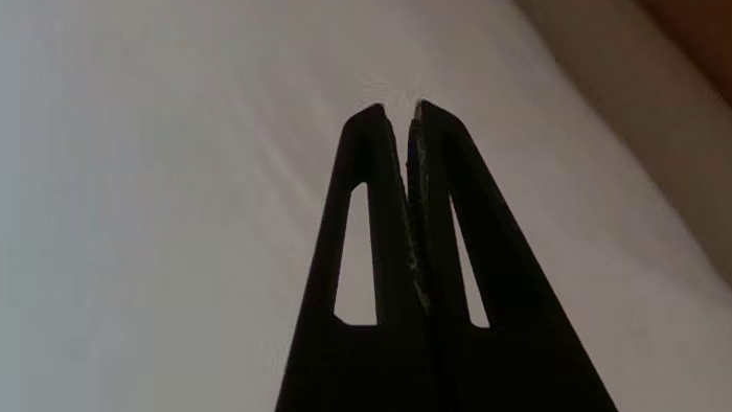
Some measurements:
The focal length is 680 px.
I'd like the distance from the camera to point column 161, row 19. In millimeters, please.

Around 306 millimeters

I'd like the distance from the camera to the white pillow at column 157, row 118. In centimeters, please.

Around 28.7 centimeters

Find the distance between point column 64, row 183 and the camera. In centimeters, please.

Around 28.0 centimeters

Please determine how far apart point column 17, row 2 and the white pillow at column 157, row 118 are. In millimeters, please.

Around 96 millimeters

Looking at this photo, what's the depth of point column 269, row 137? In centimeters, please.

Around 28.9 centimeters

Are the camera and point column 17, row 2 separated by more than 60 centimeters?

No

